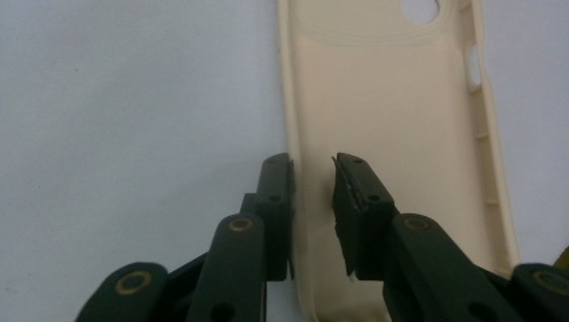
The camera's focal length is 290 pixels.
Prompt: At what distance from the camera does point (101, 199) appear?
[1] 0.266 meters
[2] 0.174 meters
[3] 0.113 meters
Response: 3

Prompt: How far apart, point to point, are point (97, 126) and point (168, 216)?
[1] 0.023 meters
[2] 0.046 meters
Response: 2

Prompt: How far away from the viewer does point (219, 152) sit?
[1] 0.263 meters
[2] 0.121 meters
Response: 2

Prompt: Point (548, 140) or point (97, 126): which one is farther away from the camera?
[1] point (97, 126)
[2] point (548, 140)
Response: 2

